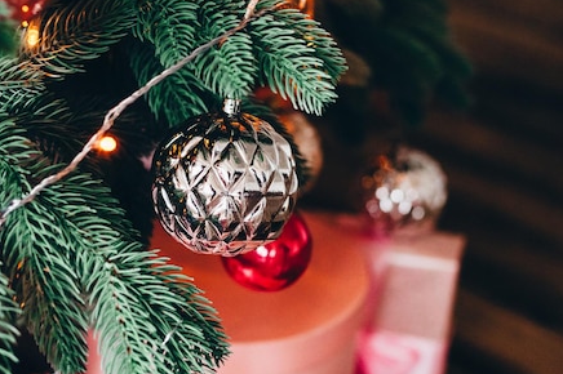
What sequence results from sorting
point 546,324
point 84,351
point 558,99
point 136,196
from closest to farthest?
point 84,351, point 136,196, point 546,324, point 558,99

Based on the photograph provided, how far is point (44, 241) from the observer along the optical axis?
0.40 meters

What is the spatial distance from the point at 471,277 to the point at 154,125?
2.51ft

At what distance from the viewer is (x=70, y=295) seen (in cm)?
42

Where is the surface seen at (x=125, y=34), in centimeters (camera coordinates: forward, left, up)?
(44, 9, 9)

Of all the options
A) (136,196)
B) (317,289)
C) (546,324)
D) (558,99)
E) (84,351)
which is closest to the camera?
(84,351)

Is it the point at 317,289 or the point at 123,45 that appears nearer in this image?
the point at 123,45

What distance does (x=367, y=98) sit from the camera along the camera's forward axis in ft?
2.48

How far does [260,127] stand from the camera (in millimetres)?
440

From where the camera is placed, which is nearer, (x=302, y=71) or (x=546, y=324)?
(x=302, y=71)

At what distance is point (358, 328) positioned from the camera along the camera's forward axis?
651 millimetres

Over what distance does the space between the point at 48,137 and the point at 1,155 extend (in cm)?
5

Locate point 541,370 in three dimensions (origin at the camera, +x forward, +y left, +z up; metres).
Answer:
(0.99, -0.34, -0.24)

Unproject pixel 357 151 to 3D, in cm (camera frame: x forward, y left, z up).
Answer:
(139, -14, 7)

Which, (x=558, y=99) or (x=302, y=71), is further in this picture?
(x=558, y=99)

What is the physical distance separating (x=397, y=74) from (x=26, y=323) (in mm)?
480

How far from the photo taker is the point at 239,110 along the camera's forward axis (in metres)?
0.45

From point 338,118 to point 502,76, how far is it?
99 cm

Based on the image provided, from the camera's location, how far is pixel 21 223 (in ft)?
1.31

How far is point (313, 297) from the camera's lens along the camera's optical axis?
24.5 inches

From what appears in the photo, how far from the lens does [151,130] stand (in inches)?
19.8

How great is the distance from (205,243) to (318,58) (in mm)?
128

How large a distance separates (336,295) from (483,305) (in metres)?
0.53
